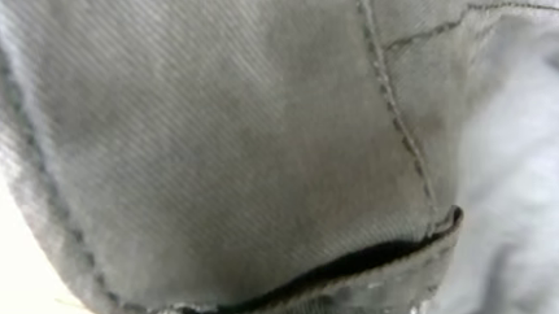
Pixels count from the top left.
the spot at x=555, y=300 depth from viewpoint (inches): 11.5
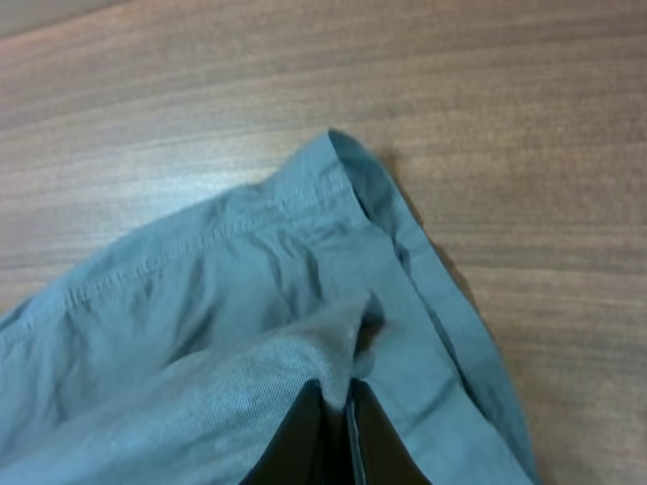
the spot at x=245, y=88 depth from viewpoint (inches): 12.8
